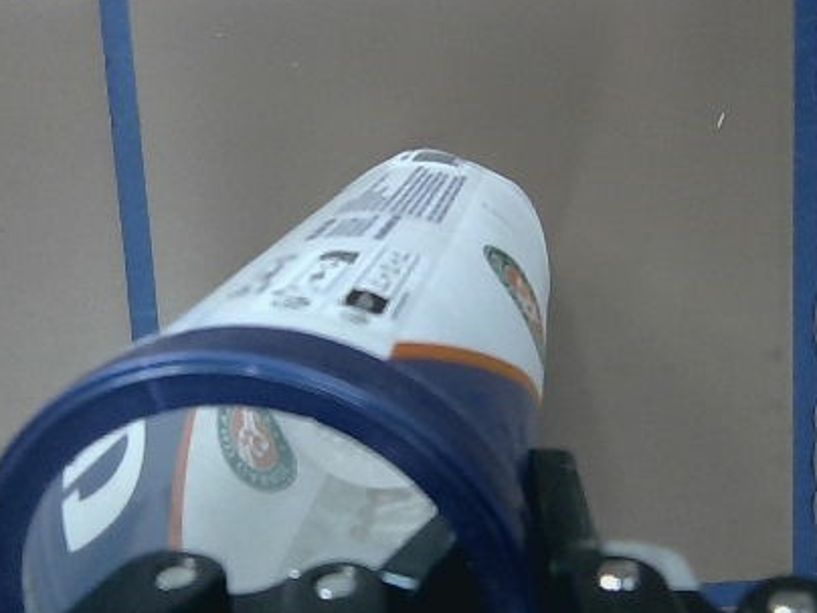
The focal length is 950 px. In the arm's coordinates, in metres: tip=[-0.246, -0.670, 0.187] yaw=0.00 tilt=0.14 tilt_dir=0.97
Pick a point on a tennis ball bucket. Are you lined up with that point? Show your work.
Tennis ball bucket: at (389, 304)
Where the gripper would land: (515, 507)
Offset right in the picture ~ -0.020 m
Offset up in the picture ~ 0.034 m
Picture right, in the arm's axes = (cos(yaw), sin(yaw)) = (cos(0.00), sin(0.00)) = (1.000, 0.000)
Picture up, in the arm's axes = (-sin(yaw), cos(yaw)) = (0.000, 1.000)
Move = offset right * picture right + offset up * picture up = -0.020 * (1.000, 0.000) + 0.034 * (0.000, 1.000) = (-0.020, 0.034) m
Goal = tip + move = (-0.246, -0.670) + (-0.020, 0.034) = (-0.266, -0.636) m
Distance to move = sqrt((-0.020)**2 + 0.034**2) = 0.039 m
Lined up (within 0.02 m)? 0.039 >= 0.02, so no
